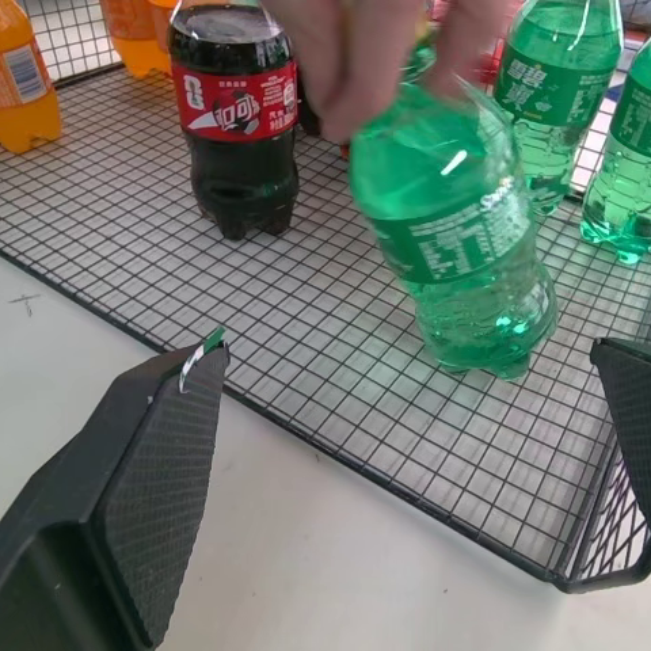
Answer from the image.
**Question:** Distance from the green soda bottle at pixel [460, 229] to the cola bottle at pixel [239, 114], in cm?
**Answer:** 14.6 cm

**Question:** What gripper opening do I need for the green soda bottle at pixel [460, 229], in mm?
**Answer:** 56 mm

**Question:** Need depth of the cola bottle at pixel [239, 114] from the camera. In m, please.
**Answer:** 0.266 m

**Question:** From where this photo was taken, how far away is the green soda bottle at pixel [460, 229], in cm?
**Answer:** 18.3 cm

